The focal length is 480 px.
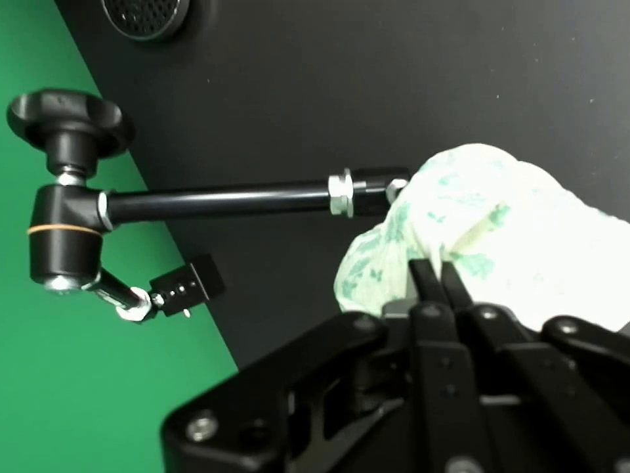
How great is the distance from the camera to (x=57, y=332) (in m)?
0.52

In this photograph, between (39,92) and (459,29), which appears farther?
(459,29)

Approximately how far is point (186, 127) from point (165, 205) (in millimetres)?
234

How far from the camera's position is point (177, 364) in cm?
57.4

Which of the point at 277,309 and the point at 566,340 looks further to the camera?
the point at 277,309

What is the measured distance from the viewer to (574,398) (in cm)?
8.5

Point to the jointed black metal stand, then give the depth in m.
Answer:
(219, 202), 0.310 m

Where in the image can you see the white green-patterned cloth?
(554,256)

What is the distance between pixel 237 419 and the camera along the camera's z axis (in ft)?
0.29

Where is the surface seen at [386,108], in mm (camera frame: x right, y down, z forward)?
(65, -117, 436)

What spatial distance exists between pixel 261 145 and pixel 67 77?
1.219ft

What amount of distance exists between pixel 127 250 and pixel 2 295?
12.8 cm

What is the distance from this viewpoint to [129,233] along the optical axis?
1.776 feet

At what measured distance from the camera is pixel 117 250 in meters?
0.52

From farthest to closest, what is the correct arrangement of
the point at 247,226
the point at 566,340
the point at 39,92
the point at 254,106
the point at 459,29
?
the point at 247,226, the point at 254,106, the point at 459,29, the point at 39,92, the point at 566,340

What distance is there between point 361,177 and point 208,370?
377mm

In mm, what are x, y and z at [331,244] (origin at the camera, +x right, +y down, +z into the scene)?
(17, 8, 488)

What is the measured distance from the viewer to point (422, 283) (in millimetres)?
147

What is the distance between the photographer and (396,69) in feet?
1.40
